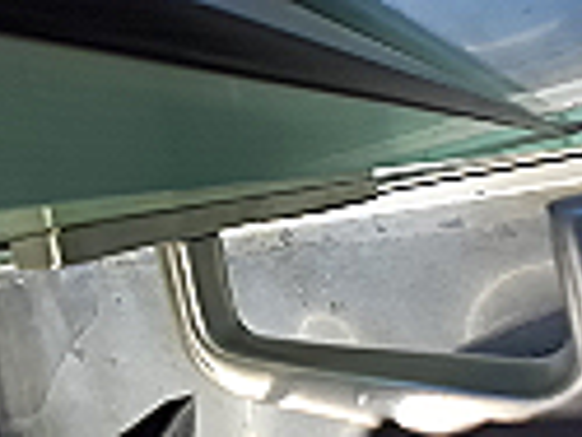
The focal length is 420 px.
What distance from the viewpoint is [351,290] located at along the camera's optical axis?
131.0 centimetres

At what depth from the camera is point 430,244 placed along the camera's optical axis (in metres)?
1.140

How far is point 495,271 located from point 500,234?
0.095 m

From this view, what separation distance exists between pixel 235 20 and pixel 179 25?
0.042ft

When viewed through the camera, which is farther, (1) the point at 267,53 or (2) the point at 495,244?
(2) the point at 495,244

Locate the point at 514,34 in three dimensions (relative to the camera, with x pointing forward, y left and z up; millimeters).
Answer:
(145, -75, 62)

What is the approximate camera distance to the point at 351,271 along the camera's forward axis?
129.6 centimetres

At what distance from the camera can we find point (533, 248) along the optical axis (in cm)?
100.1

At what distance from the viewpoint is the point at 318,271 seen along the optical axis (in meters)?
1.362

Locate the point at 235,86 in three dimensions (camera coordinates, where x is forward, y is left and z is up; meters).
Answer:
(0.083, 0.011, 0.026)

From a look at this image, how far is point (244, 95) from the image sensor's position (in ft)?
0.289

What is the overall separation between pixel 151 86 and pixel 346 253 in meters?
1.242

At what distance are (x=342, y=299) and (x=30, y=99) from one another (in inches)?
51.94

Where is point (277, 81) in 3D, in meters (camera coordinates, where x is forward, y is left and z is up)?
(0.086, 0.003, 0.028)

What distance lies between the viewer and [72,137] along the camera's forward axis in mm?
73

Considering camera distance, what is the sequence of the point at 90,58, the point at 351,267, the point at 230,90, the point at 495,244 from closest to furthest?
the point at 90,58 < the point at 230,90 < the point at 495,244 < the point at 351,267

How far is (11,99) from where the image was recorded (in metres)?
0.060

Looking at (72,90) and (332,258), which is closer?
(72,90)

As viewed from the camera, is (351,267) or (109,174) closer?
(109,174)

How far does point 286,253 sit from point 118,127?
1353 millimetres

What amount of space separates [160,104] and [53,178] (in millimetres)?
24

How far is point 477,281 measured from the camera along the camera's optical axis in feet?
3.572

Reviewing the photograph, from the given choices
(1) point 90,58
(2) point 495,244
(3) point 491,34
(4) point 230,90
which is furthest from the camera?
(2) point 495,244
